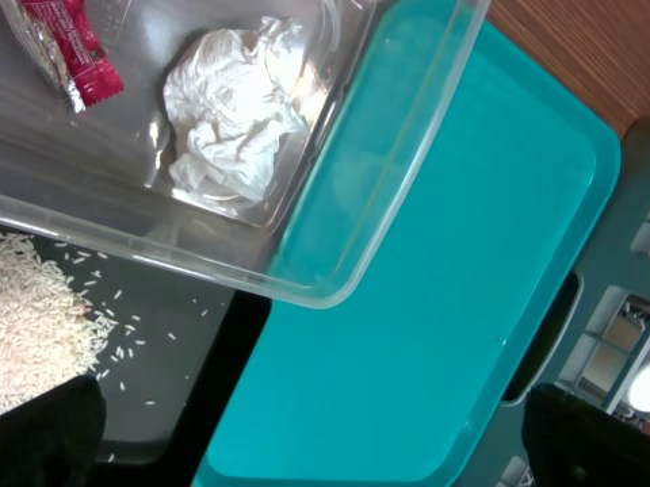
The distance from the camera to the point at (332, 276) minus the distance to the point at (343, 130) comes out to -6.5 centimeters.
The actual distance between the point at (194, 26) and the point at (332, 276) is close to 15.9 centimeters.
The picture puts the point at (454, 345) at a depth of 42.4 centimeters.
